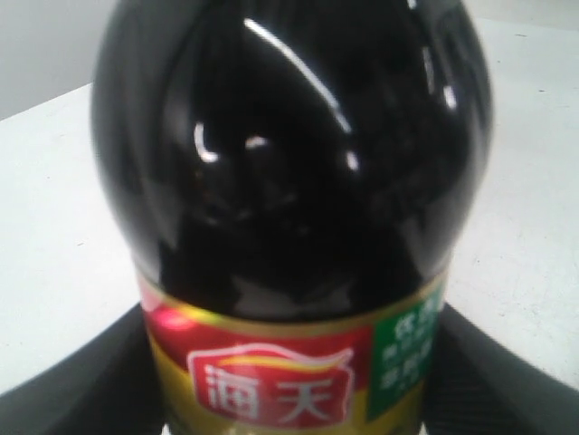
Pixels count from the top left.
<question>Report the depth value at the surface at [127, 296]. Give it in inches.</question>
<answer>9.7 in</answer>
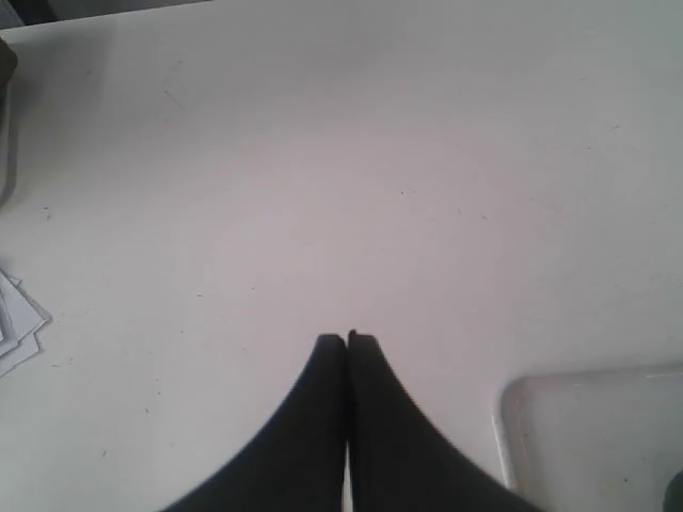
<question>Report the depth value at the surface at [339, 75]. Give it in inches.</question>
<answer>21.4 in</answer>
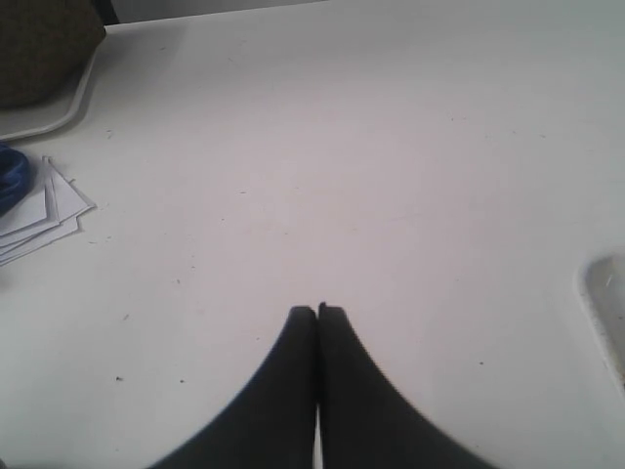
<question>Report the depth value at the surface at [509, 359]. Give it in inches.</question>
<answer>9.9 in</answer>
